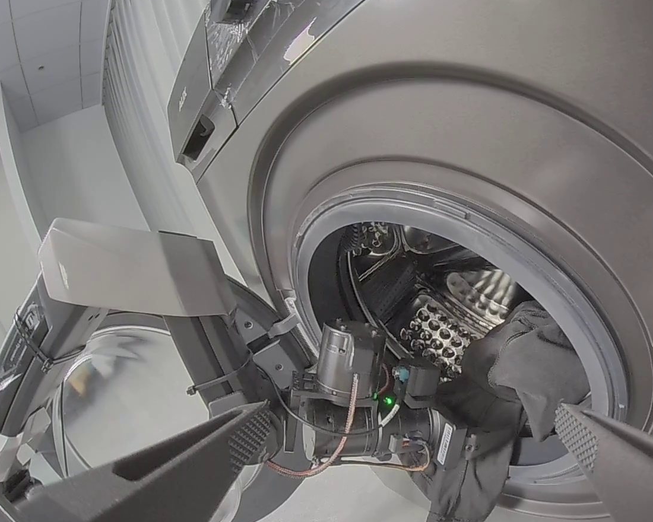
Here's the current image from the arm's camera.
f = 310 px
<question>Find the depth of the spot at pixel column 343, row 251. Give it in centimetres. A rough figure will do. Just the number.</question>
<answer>35</answer>
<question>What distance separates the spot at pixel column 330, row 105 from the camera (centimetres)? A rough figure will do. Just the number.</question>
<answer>18</answer>
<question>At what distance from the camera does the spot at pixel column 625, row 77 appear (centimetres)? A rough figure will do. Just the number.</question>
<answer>6</answer>
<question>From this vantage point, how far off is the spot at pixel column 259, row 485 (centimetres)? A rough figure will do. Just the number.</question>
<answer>40</answer>
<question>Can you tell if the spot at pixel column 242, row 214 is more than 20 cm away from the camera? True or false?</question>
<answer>true</answer>
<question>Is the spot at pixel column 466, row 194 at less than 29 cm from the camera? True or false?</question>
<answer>true</answer>
